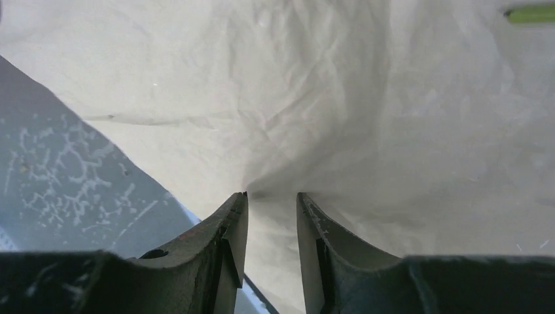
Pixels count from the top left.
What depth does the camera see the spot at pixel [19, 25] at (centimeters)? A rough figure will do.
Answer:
Estimated at 18 centimeters.
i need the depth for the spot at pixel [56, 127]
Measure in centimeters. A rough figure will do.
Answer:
About 24 centimeters.
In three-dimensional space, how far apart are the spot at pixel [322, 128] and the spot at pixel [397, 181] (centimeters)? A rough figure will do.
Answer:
4 centimeters or so.
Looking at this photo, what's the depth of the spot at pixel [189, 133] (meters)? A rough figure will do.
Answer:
It's 0.16 meters away.
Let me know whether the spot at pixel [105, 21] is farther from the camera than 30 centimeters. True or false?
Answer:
false
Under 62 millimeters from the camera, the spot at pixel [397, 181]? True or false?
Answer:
false
